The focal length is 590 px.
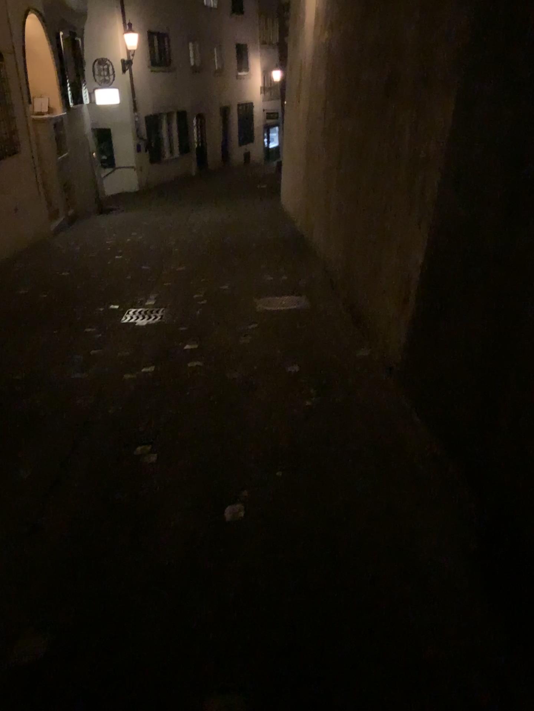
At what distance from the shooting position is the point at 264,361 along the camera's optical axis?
398cm

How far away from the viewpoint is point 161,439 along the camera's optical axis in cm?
298

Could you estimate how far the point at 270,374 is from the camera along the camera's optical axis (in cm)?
372

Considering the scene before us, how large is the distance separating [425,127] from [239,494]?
74.7 inches

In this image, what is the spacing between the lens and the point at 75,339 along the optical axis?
460 centimetres

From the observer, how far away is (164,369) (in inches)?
155

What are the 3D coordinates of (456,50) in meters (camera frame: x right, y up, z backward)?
(0.75, 1.18, -2.33)

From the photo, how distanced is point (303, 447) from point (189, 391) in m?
1.00

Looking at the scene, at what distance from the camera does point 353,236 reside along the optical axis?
15.3 feet

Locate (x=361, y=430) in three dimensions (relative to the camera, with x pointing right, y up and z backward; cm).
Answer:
(47, -41, -292)

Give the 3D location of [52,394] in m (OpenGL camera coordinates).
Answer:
(-1.30, -0.28, -3.59)

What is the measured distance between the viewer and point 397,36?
3279 mm

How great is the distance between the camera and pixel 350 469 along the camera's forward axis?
8.45 ft

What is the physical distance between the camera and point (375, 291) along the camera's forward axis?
3.94 m
